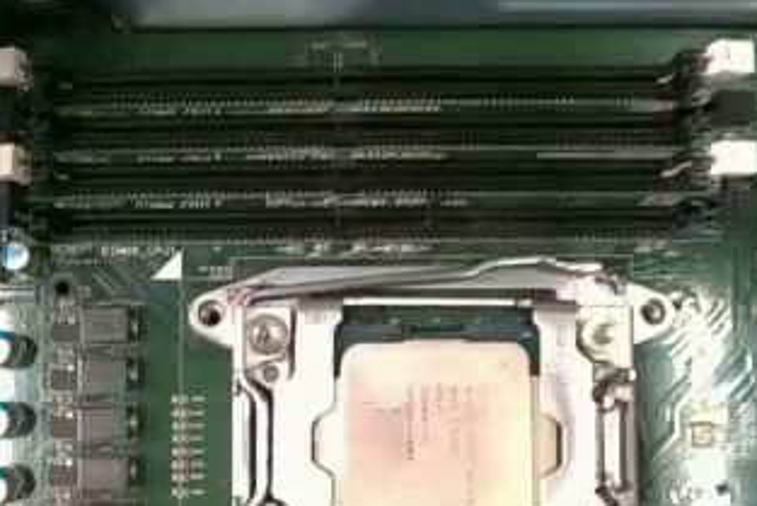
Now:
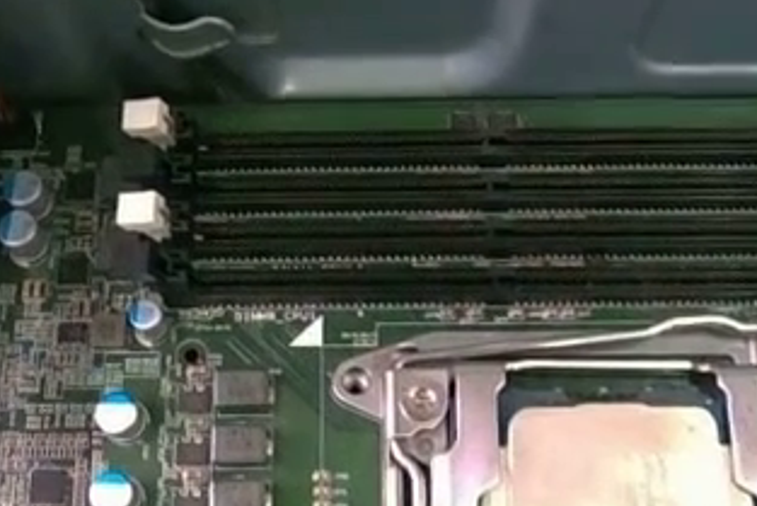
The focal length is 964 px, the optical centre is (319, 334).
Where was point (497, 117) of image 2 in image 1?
[351, 51]
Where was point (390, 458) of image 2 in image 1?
[238, 386]
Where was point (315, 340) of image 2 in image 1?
[175, 273]
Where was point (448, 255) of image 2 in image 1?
[300, 191]
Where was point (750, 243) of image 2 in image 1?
[582, 182]
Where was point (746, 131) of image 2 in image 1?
[589, 67]
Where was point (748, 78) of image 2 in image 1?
[596, 13]
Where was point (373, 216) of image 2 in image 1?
[230, 153]
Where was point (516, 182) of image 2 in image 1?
[365, 120]
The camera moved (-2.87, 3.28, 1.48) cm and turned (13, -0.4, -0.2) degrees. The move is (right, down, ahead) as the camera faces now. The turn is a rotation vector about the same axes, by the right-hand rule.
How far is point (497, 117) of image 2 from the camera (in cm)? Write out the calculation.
Same point in image 1: (351, 51)
Lens distortion: small
With the camera's turn undone = (351, 51) rotated by (-13, 0.4, 0.2) degrees = (357, 277)
Parallax in y = 277 - 117 = 160 px
Pixels from centre = 277 - 334 = -57 px
Depth = (focal length * move down - pixels from centre * move ahead) / parallax = (964 * 3.28 - (-57) * 1.48) / 160 = (3161.92 - (-84.36)) / 160 = 3246.28 / 160 = 20.3 cm
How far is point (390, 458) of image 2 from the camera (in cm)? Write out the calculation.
Same point in image 1: (238, 386)
Lens distortion: small
With the camera's turn undone = (238, 386) rotated by (-13, 0.4, 0.2) degrees = (241, 612)
Parallax in y = 612 - 458 = 154 px
Pixels from centre = 612 - 334 = 278 px
Depth = (focal length * move down - pixels from centre * move ahead) / parallax = (964 * 3.28 - 278 * 1.48) / 154 = (3161.92 - 411.44) / 154 = 2750.48 / 154 = 17.9 cm
